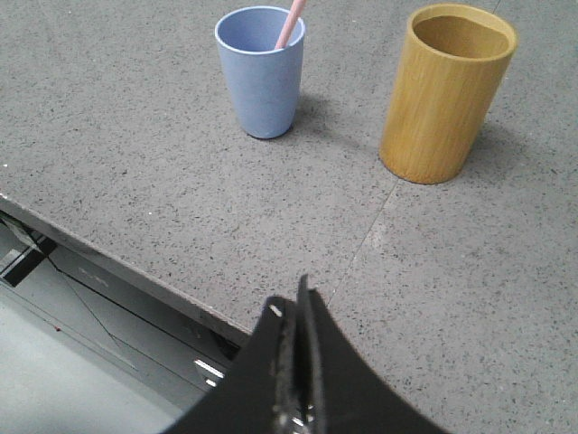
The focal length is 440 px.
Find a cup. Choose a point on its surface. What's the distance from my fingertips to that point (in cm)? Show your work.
Where the fingertips would meet: pixel (297, 328), depth: about 11.7 cm
Cup: pixel (260, 74), depth: about 37.9 cm
Forward = object depth - fingertip depth = 37.9 - 11.7 = 26.2 cm
Right of the fingertips: about -2.5 cm
Down from the fingertips: about -14.4 cm
Total distance = sqrt(forward^2 + right^2 + down^2) = sqrt(26.2^2 + (-2.5)^2 + (-14.4)^2) = 30.0 cm
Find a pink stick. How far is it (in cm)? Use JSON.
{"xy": [289, 23], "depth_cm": 34.2}
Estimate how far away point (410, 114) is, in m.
0.367
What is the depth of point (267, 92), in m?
0.397
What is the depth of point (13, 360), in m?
1.157
